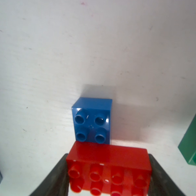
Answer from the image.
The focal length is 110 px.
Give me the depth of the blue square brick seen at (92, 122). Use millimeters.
88
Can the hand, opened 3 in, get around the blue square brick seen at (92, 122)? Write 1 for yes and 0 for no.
1
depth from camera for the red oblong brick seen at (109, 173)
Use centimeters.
7.9
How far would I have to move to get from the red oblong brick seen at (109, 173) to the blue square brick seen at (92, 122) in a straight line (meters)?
0.036
